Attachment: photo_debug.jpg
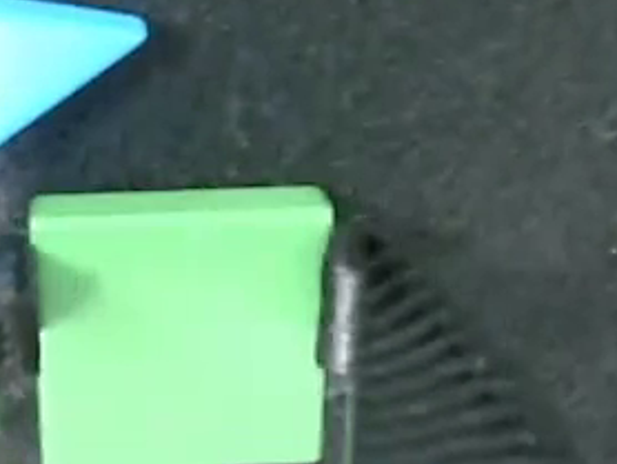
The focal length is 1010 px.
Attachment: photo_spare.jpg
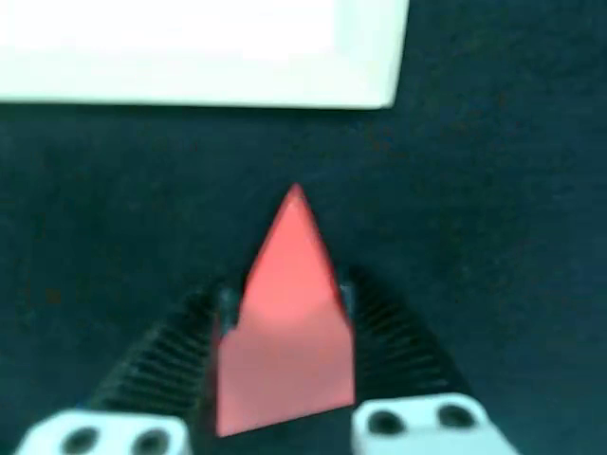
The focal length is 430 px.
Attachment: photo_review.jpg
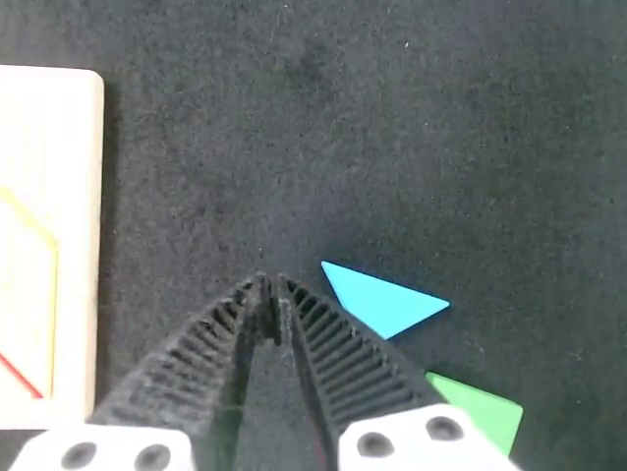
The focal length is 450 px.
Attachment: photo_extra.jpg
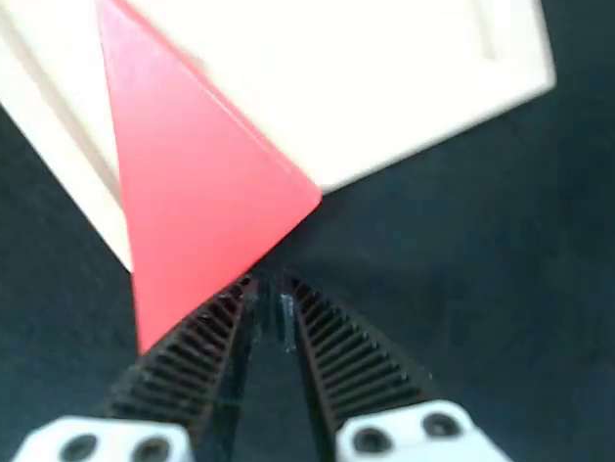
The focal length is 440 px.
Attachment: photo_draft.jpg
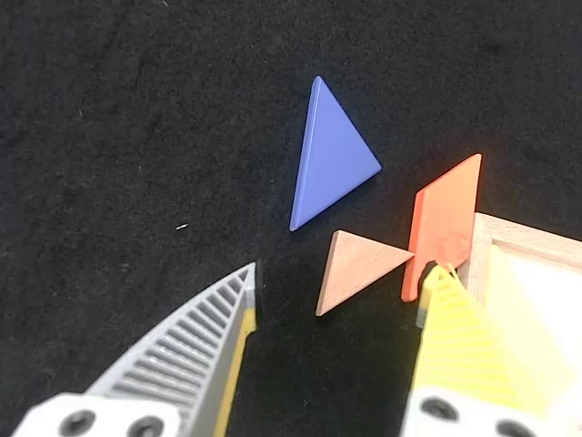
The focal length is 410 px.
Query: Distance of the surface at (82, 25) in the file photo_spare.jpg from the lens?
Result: 0.085 meters
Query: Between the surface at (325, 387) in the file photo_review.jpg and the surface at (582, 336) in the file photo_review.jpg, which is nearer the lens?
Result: the surface at (325, 387) in the file photo_review.jpg
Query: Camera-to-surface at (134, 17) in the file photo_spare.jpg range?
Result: 0.085 meters
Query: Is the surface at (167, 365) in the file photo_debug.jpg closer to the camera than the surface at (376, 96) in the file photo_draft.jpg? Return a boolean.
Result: true
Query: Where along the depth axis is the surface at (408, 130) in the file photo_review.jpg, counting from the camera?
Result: 0.169 meters
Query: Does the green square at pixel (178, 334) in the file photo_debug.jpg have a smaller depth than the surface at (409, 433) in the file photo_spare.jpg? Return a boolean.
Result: false
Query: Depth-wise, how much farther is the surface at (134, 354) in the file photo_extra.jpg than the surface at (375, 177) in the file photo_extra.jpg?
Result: 0.024 meters
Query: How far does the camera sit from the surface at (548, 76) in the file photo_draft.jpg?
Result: 0.211 meters
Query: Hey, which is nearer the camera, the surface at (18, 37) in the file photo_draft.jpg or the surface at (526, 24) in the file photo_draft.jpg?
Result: the surface at (18, 37) in the file photo_draft.jpg
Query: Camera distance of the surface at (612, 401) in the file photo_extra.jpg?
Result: 0.176 meters
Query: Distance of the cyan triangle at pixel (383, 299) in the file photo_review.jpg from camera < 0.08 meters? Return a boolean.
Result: false
